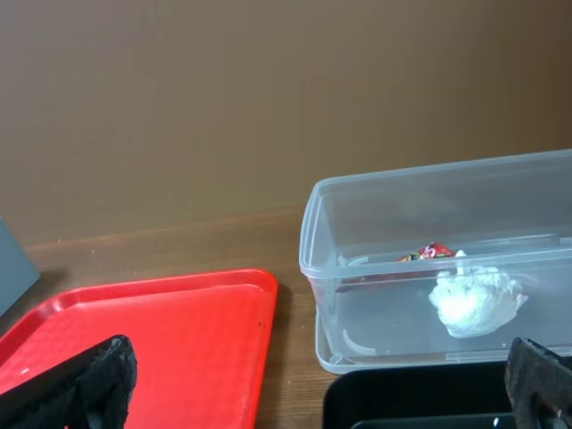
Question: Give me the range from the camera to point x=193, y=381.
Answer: 346 millimetres.

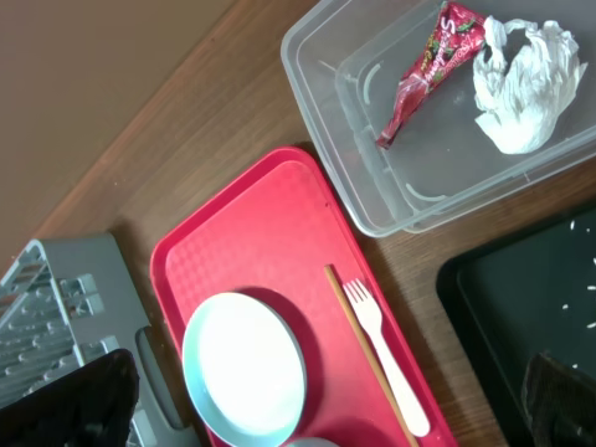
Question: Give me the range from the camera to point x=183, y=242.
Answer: 553 millimetres.

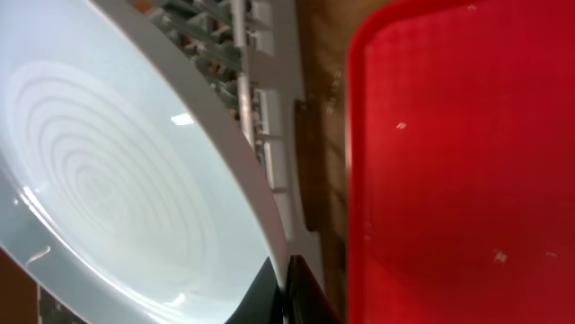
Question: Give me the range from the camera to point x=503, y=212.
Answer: 244 millimetres.

